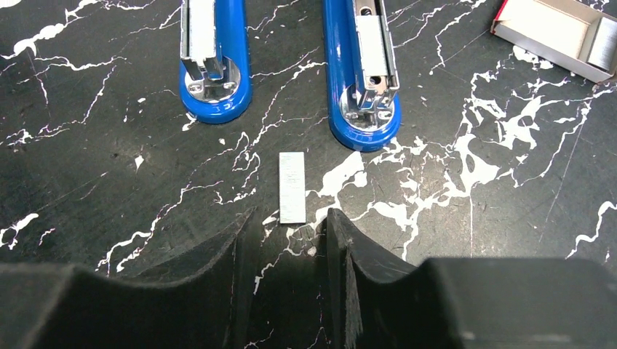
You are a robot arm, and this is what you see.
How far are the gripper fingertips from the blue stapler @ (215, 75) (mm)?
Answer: 76
